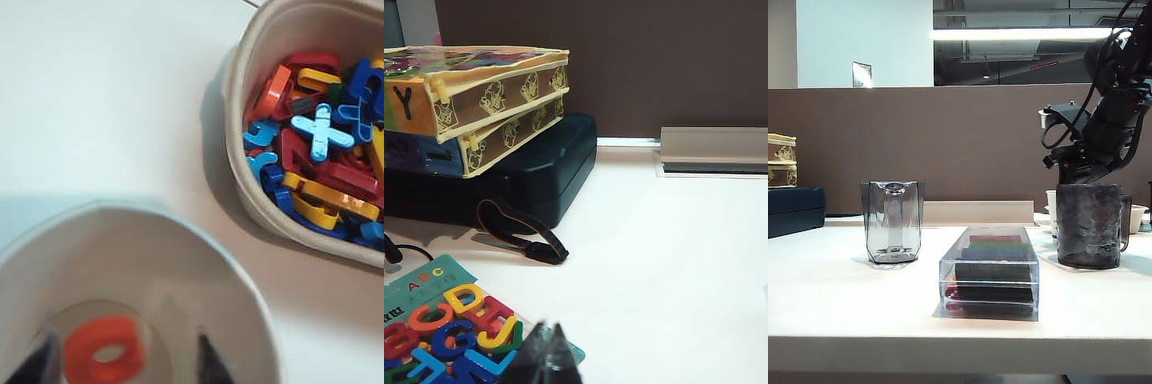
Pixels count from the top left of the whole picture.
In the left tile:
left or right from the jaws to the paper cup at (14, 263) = left
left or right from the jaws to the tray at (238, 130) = right
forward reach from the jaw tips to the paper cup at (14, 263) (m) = 0.020
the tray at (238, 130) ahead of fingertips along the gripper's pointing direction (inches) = 3.7
